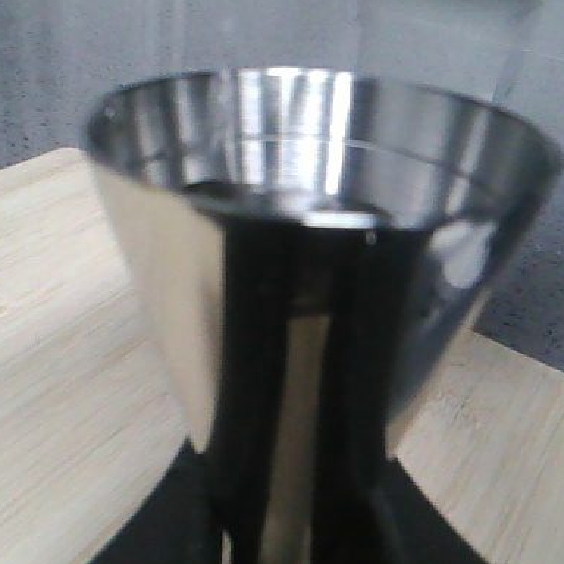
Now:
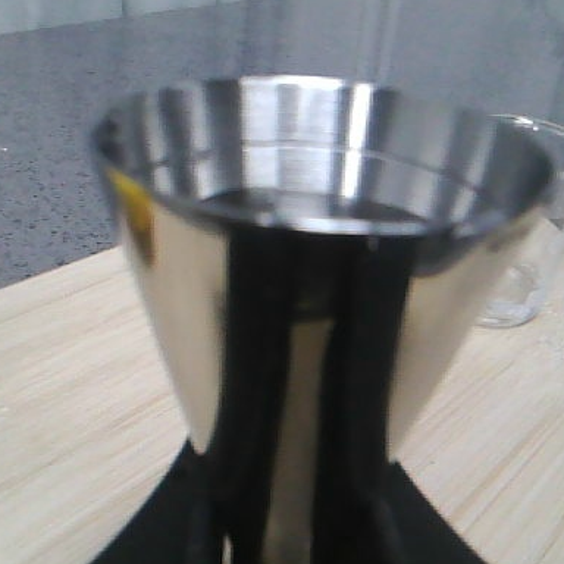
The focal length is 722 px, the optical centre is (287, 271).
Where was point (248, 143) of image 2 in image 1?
moved
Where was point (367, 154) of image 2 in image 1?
moved
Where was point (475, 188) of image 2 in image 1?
moved
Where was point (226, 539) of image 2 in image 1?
on the gripper
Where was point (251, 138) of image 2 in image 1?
moved
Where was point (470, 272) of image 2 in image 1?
moved
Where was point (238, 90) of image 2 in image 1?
moved
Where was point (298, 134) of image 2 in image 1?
moved
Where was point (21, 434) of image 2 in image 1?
out of view
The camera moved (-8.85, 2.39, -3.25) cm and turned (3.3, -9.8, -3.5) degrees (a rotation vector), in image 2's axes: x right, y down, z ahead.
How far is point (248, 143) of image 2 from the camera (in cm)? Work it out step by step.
Match in image 1: it moved, so can't triangulate
Depth by eye ~ 11.3 cm
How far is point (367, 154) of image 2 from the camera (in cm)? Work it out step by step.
Match in image 1: it moved, so can't triangulate
Depth by eye ~ 11.4 cm
